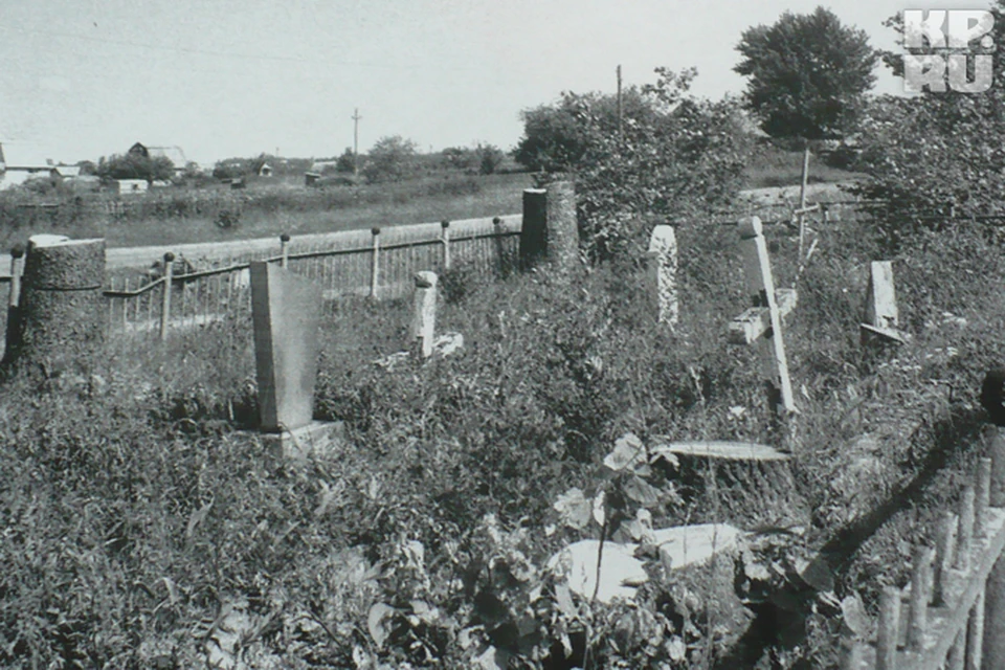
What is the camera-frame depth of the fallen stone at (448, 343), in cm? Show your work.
Edges: (433, 349), (464, 338)
Physical span parallel to the image plane ≈ 27.1 cm
Apparent span = √((464 − 433)² + (349 − 338)²) = 33 px
Focal length ≈ 950 px
Depth = focal length × physical span ÷ apparent span = 950 × 27.1 ÷ 33 = 780.2 cm
